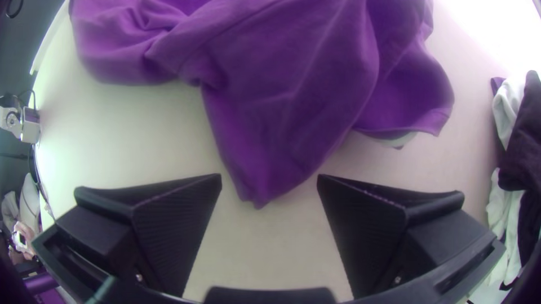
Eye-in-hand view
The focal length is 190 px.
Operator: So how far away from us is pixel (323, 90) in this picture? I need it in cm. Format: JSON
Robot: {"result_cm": 9.7}
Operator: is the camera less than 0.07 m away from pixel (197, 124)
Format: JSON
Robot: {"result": false}
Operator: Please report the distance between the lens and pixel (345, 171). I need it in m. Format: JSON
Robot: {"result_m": 0.134}
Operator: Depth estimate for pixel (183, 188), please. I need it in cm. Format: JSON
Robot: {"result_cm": 6.9}
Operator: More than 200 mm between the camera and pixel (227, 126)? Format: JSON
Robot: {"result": false}
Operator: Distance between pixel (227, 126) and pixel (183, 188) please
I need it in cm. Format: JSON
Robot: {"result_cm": 5.8}
